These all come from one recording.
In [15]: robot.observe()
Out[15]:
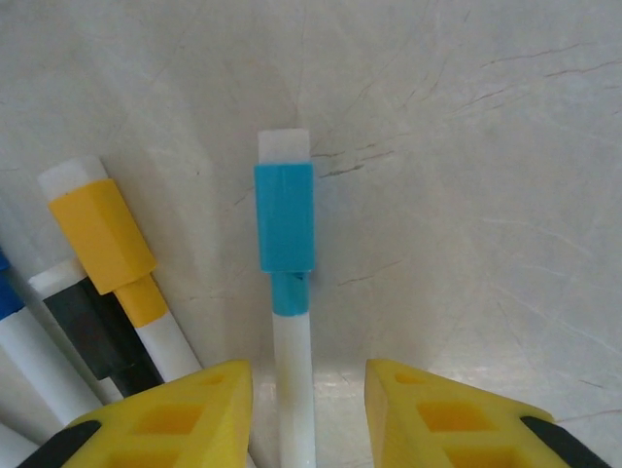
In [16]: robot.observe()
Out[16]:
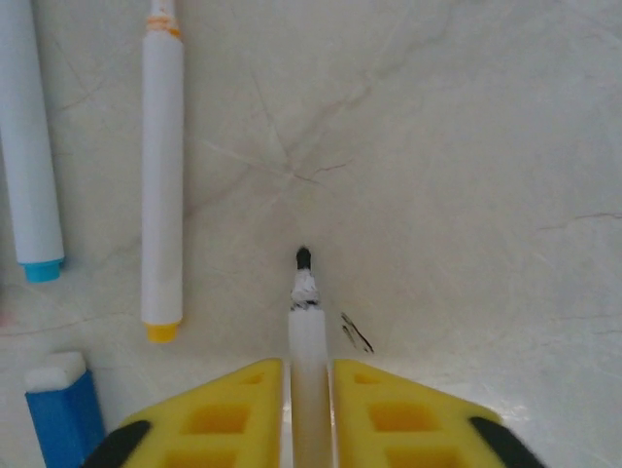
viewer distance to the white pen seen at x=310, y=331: 3.4 inches
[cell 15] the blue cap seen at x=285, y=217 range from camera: 3.0 inches
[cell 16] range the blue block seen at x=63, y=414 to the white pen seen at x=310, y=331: 2.7 inches
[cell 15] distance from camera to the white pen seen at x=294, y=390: 3.6 inches
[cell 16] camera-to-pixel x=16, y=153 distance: 3.6 inches
